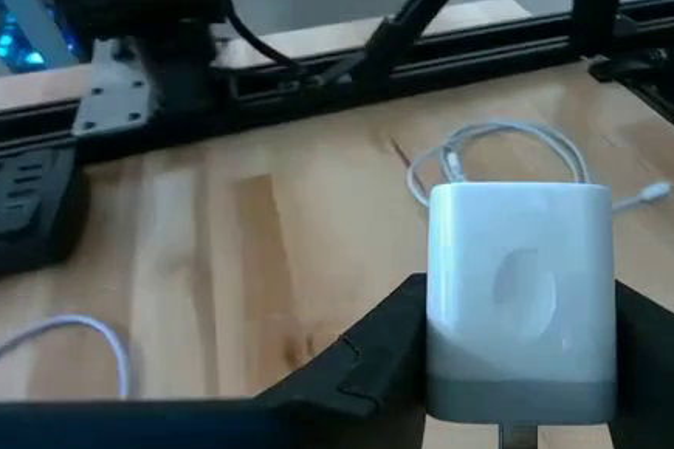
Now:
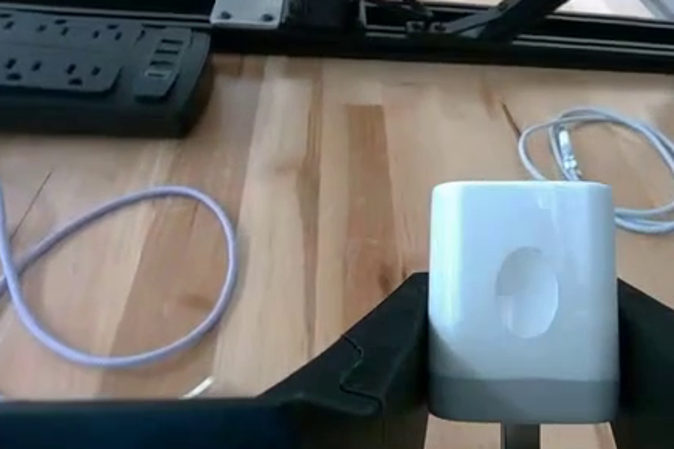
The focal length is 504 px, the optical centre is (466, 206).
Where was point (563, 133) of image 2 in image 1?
[451, 155]
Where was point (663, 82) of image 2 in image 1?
[547, 77]
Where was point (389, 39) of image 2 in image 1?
[264, 105]
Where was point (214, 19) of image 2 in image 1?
[77, 131]
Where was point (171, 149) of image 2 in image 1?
[49, 277]
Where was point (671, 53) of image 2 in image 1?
[549, 47]
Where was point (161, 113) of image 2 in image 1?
[28, 244]
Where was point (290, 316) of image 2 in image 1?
hidden
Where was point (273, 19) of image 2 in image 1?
[140, 116]
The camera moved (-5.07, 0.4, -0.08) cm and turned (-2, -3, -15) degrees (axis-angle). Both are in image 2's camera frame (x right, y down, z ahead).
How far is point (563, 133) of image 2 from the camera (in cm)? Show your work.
Match in image 1: (451, 155)
Lens distortion: small
With the camera's turn undone = (451, 155) rotated by (2, 3, 15) degrees = (493, 139)
Shift in x = 493 − 563 = -70 px
Pixels from centre = 493 − 466 = 27 px
Depth = (focal length × move right − pixels from centre × move ahead) / shift = (504 × (-5.07) − 27 × (-0.08)) / (-70) = (-2555.28 − (-2.16)) / (-70) = -2553.12 / (-70) = 36.5 cm
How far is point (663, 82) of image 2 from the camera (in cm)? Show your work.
Match in image 1: (547, 77)
Lens distortion: small
With the camera's turn undone = (547, 77) rotated by (2, 3, 15) degrees = (609, 86)
Shift in x = 609 − 663 = -54 px
Pixels from centre = 609 − 466 = 143 px
Depth = (focal length × move right − pixels from centre × move ahead) / shift = (504 × (-5.07) − 143 × (-0.08)) / (-54) = (-2555.28 − (-11.44)) / (-54) = -2543.84 / (-54) = 47.1 cm
